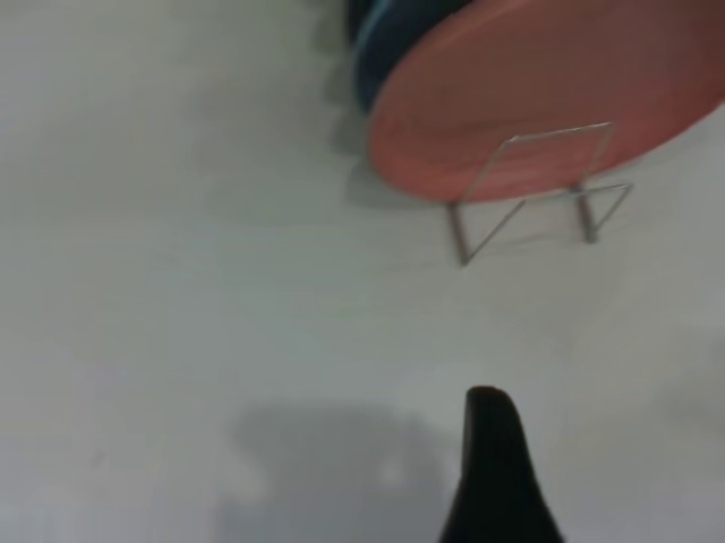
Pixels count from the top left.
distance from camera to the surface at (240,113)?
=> 481 millimetres
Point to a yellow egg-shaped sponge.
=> This image doesn't seem to have a yellow egg-shaped sponge in it.
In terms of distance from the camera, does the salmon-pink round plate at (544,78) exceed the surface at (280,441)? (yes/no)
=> no
